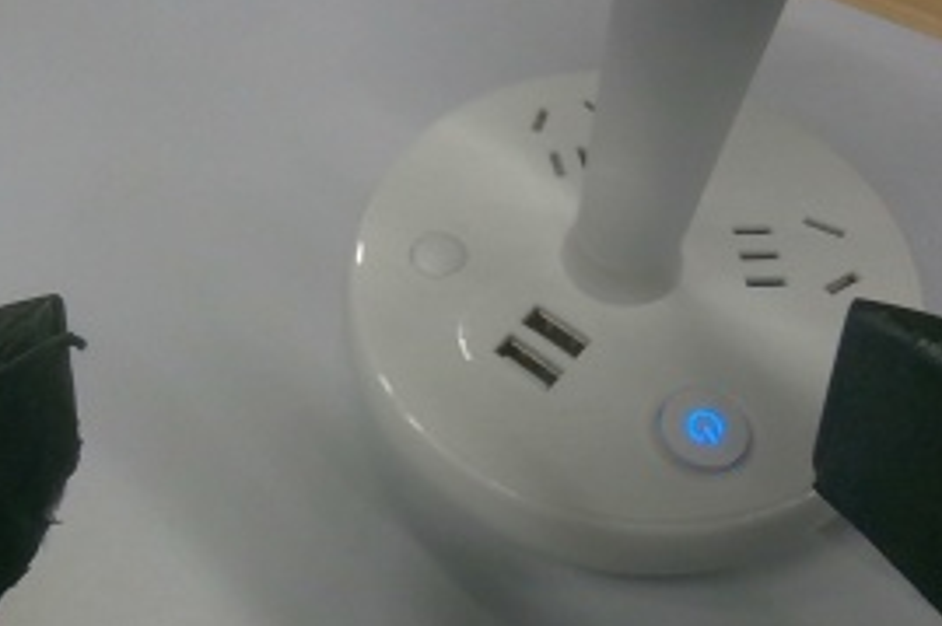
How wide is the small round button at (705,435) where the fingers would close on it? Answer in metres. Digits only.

0.015

